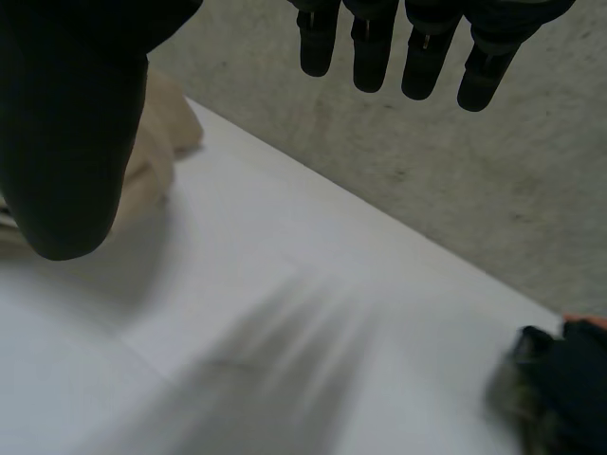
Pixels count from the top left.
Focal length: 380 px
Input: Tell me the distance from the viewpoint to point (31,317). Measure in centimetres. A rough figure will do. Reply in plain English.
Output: From the viewpoint of this photo, point (31,317) is 21 cm away.
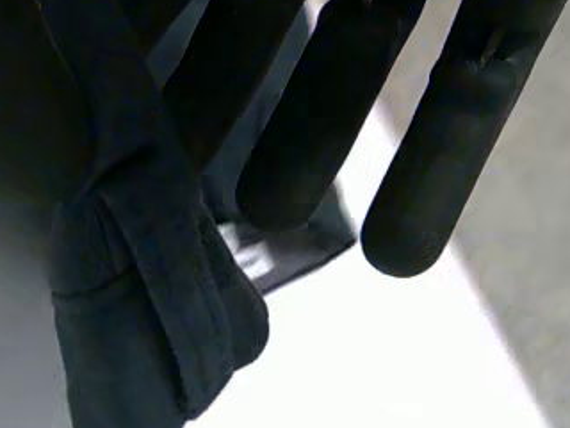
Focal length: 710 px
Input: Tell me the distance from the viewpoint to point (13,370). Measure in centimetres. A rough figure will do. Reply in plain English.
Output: From the viewpoint of this photo, point (13,370) is 24 cm away.
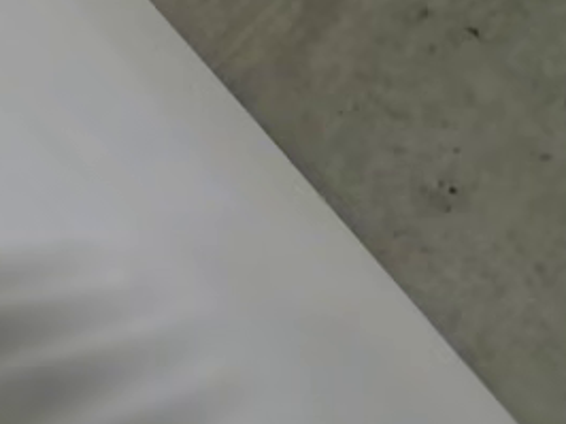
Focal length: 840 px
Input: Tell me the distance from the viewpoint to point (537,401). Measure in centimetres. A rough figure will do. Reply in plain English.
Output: From the viewpoint of this photo, point (537,401) is 63 cm away.
